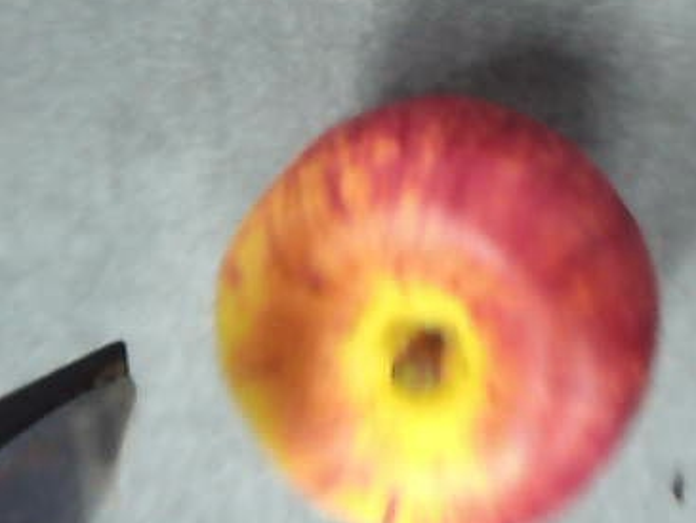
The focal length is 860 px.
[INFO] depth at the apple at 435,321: 0.13m
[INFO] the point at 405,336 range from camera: 0.13m
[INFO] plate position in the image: not in this picture
